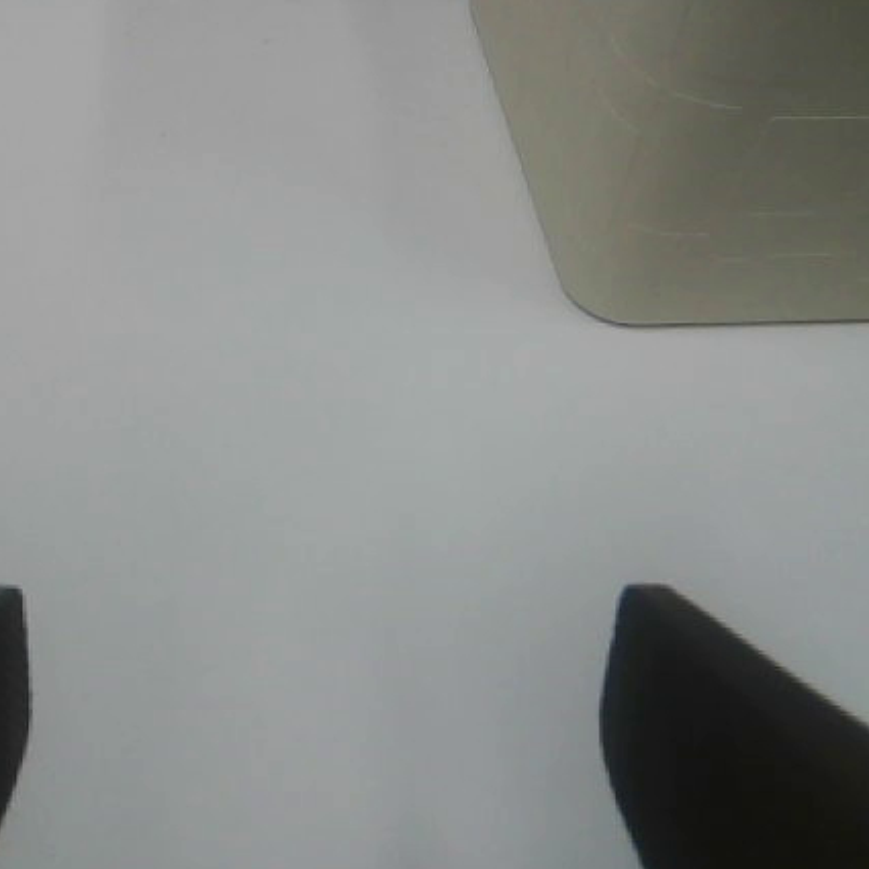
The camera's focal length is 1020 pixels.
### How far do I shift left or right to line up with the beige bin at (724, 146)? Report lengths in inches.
6.3 right

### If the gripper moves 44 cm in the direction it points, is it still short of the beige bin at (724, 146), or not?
No.

